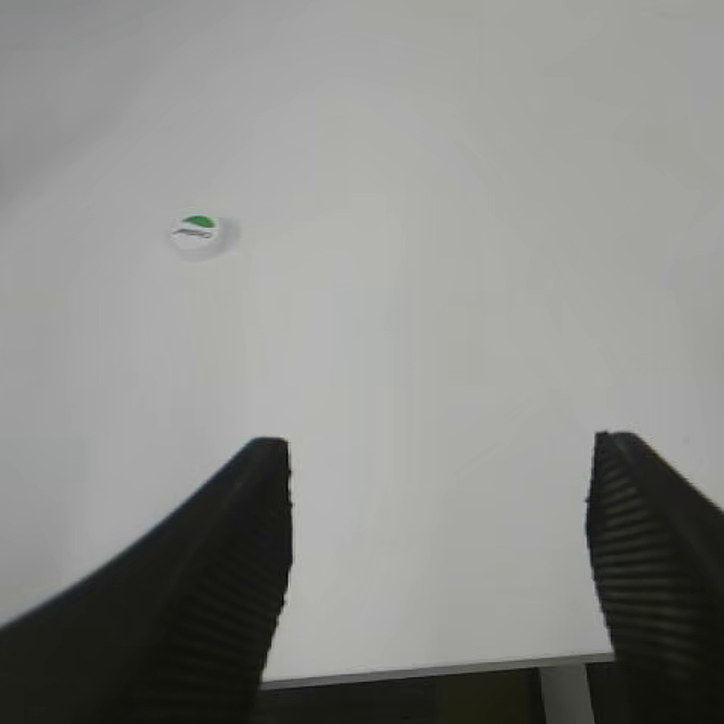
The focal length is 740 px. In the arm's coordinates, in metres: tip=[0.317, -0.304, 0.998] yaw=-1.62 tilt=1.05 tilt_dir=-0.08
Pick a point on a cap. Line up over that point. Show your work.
Cap: at (196, 236)
Spot straight below the gripper: (404, 722)
Gap right in the image ≈ -0.136 m
Gap up in the image ≈ 0.276 m
Image right, in the arm's axes = (cos(yaw), sin(yaw)) = (cos(-1.62), sin(-1.62)) = (-0.049, -0.999)
Image up, in the arm's axes = (-sin(yaw), cos(yaw)) = (0.999, -0.049)
Move = gap right × image right + gap up × image up = -0.136 × (-0.049, -0.999) + 0.276 × (0.999, -0.049) = (0.282, 0.122) m
New position = tip + move = (0.317, -0.304) + (0.282, 0.122) = (0.599, -0.182) m
Distance to move = √(0.282² + 0.122²) = 0.307 m
Lined up before the move (within 0.02 m)? 0.307 ≥ 0.02, so no
